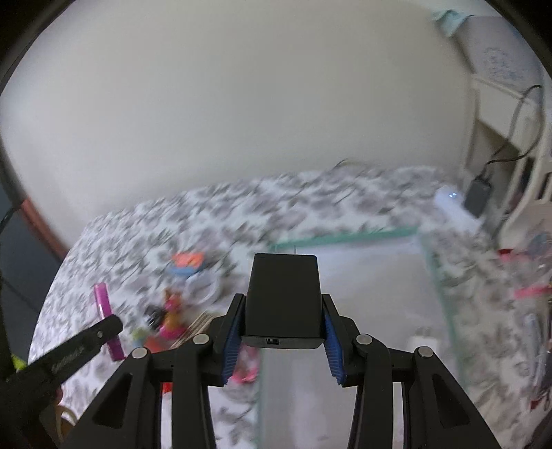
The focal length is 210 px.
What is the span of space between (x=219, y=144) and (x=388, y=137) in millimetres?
412

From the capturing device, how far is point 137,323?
0.290 m

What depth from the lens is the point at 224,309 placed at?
0.288m

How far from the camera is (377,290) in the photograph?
0.258 m

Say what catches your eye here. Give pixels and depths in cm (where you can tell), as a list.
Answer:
- black charger plug [284,297]: 11.3 cm
- white plug [423,342]
- green-rimmed white tray [345,238]: 29.7 cm

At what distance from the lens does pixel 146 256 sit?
1.308ft

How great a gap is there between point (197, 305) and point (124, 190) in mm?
573

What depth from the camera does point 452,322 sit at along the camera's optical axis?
0.583 feet

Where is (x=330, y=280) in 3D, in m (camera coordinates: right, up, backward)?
(0.069, -0.051, -0.284)

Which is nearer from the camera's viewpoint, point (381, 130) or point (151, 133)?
point (381, 130)

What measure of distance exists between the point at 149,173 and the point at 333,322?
2.144ft

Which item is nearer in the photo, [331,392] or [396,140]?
[331,392]

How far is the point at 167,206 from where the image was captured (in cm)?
50.8

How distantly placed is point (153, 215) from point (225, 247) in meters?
0.295

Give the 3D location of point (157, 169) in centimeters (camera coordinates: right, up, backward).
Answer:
(-36.1, 21.4, -52.0)

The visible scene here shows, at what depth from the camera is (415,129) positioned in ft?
1.251

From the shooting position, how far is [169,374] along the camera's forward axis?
6.2 centimetres
